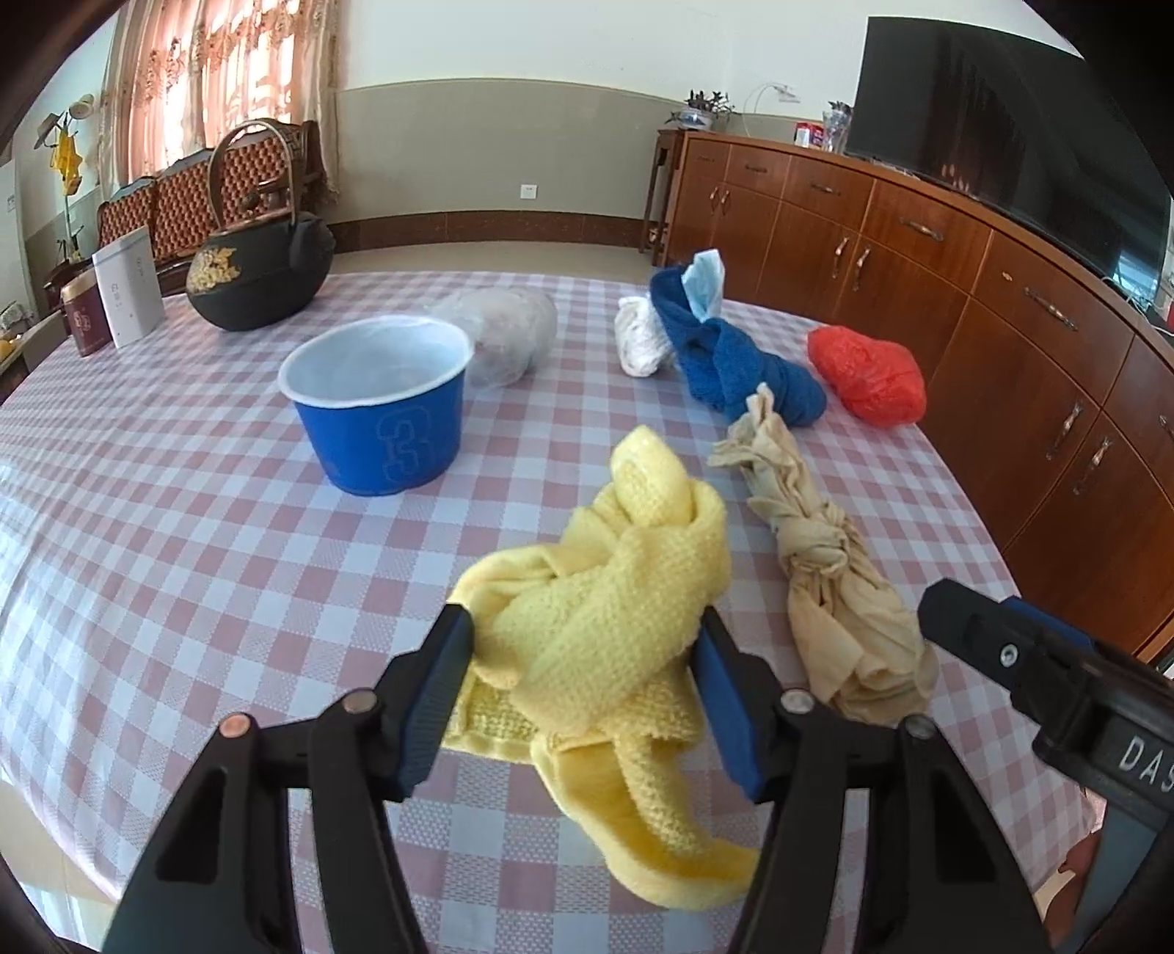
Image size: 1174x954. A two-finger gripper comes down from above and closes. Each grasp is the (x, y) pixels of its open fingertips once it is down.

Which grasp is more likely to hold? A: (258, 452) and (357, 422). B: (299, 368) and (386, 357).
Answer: A

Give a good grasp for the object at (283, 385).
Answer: [[307, 476], [486, 393]]

